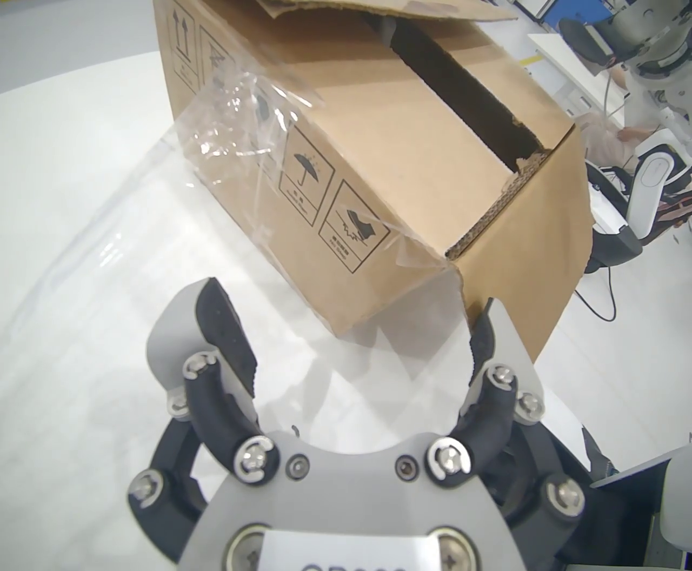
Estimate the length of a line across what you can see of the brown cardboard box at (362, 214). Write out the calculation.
Physical size ~ 19.3 cm
Edges: (352, 325), (380, 42)
Size in pixels = sqrt((380 - 352)**2 + (325 - 42)**2) = 284 px
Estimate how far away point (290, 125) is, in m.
0.122
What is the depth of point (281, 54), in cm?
12.2
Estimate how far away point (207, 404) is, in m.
0.071
